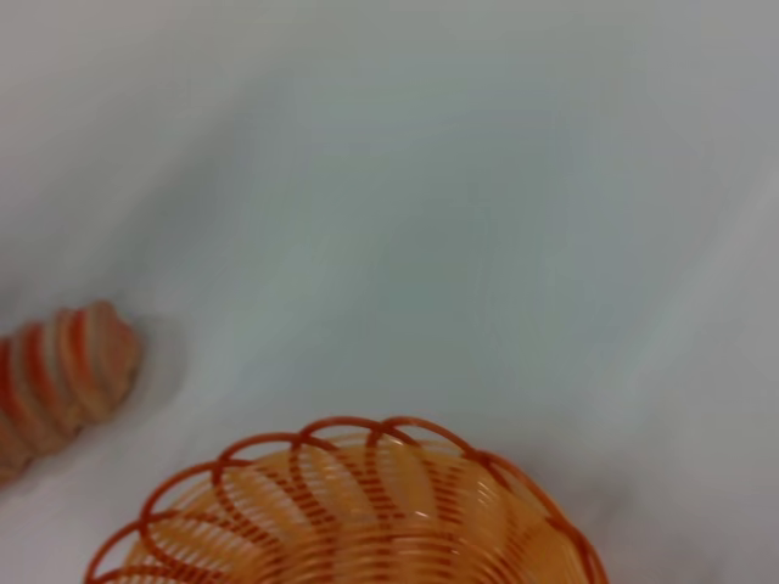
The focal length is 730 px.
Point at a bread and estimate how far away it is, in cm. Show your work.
Location: (54, 371)
Edges: (16, 330), (82, 429)
Size in the image = sqrt((82 - 16)**2 + (429 - 330)**2) = 119 px
Real size ~ 5.6 cm
Depth = focal length * real size / size in the image = 730 * 5.6 / 119 = 34.4 cm
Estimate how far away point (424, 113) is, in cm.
37.8
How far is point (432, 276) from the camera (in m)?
0.33
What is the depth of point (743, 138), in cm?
31.2
